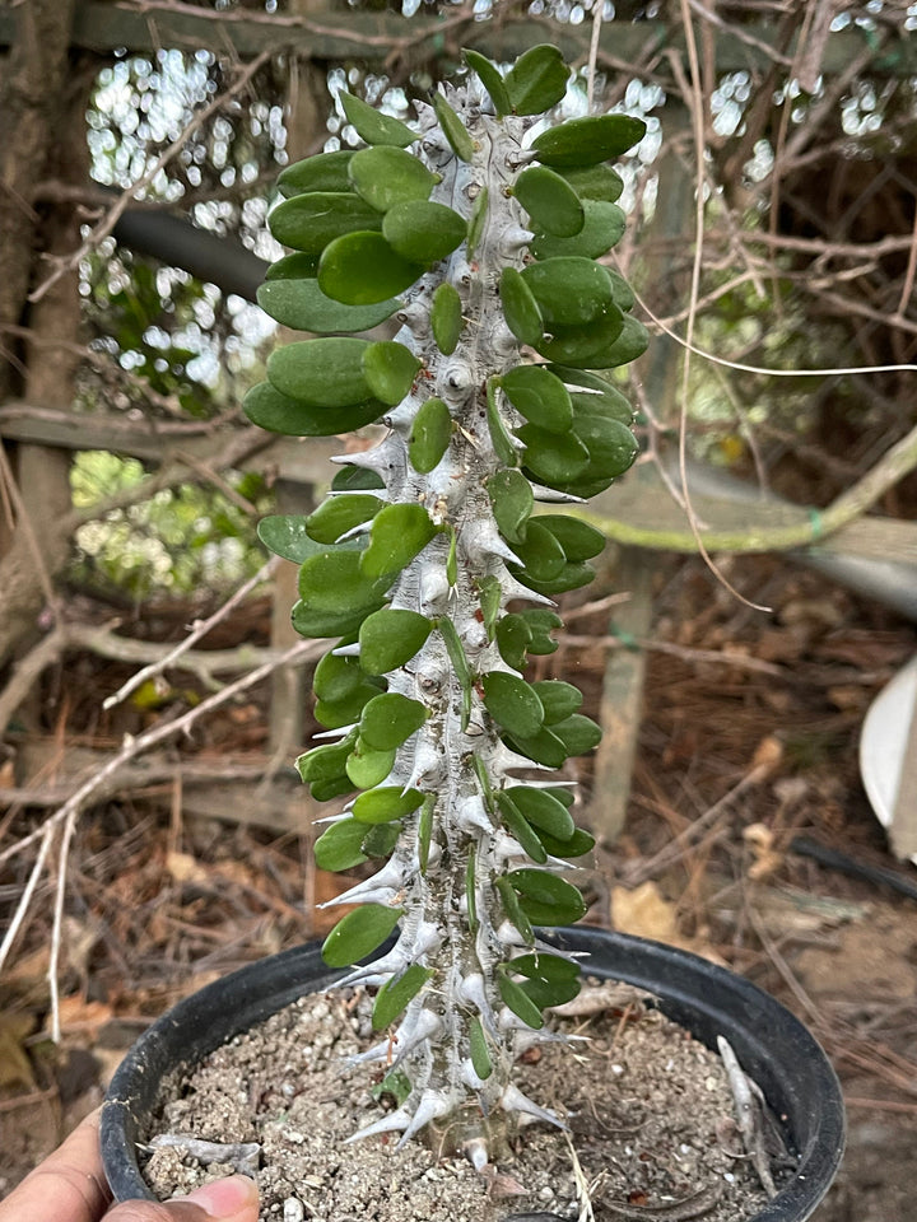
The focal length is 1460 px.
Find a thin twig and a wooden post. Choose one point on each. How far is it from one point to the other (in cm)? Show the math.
Thin twig: pixel (149, 176), depth ~ 99.2 cm
Wooden post: pixel (629, 556), depth ~ 123.7 cm
Offset across the image ~ 43.3 cm
Depth offset = 123.7 - 99.2 = 24.5 cm
Straight-line distance = sqrt(offset across the image**2 + depth offset**2) = sqrt(43.3**2 + 24.5**2) = 49.8 cm
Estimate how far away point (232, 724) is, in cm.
150.3
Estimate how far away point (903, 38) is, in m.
1.17
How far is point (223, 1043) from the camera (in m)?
0.72
